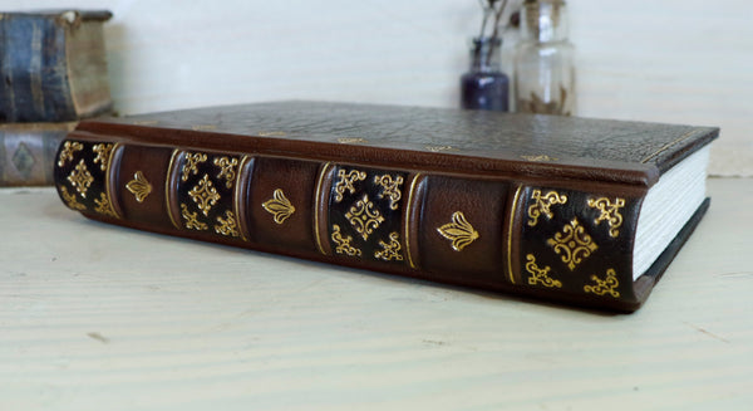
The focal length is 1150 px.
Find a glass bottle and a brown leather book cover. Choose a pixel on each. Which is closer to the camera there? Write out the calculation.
Glass bottle: pixel (485, 78), depth ~ 65.3 cm
Brown leather book cover: pixel (407, 192), depth ~ 42.1 cm
Depths: 42.1 < 65.3
Answer: brown leather book cover
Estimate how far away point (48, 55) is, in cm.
63.4
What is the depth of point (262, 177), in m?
0.457
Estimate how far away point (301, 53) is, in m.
0.724
